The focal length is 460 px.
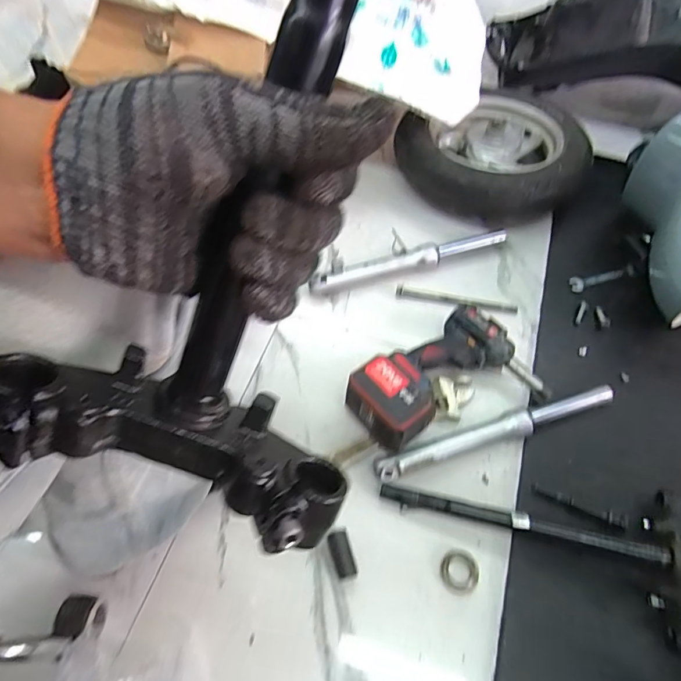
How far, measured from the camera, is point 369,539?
626mm

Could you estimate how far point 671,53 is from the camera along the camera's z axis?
2.983ft

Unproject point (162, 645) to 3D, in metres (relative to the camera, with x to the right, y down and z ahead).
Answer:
(-0.217, 0.372, 0.566)

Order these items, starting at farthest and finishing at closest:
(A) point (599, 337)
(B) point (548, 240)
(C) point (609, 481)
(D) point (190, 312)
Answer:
(B) point (548, 240) > (A) point (599, 337) > (C) point (609, 481) > (D) point (190, 312)

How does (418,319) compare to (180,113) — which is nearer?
(180,113)

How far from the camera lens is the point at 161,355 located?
316mm

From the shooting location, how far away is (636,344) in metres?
0.78

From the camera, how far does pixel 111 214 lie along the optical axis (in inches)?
7.18

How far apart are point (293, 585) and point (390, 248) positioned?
59.9cm

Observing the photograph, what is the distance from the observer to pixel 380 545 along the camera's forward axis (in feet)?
2.04

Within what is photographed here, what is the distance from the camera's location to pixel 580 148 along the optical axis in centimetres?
89.6

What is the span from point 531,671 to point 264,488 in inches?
20.58

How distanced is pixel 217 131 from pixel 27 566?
0.65 m

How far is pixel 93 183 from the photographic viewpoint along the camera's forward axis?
174 millimetres

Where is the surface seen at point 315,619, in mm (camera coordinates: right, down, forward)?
(-31, 346, 576)

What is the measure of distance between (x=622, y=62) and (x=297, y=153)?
111.3 cm

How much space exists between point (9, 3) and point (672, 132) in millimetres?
1850

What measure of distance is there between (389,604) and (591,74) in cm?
111.6

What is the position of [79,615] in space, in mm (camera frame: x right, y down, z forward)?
(-303, 320, 540)

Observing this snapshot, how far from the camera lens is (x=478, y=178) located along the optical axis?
857 mm

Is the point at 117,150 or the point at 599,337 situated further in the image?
the point at 599,337

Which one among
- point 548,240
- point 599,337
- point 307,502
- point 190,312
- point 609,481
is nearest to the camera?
point 307,502

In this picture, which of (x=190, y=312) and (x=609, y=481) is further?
(x=609, y=481)
